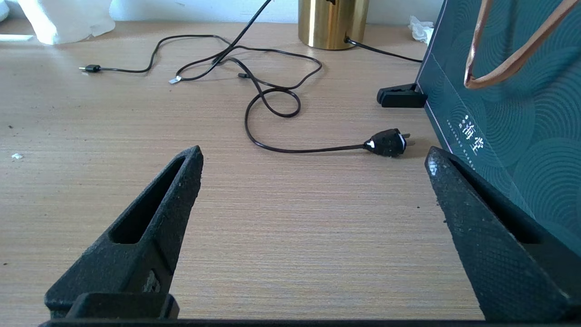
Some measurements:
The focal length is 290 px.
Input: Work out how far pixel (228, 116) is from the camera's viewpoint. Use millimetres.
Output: 377 millimetres
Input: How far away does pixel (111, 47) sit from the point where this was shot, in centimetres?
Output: 50.4 centimetres
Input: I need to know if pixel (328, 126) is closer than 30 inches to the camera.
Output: yes
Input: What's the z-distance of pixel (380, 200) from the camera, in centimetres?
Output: 28.8 centimetres
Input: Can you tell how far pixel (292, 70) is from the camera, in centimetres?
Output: 45.3 centimetres
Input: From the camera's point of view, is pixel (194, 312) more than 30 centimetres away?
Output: no
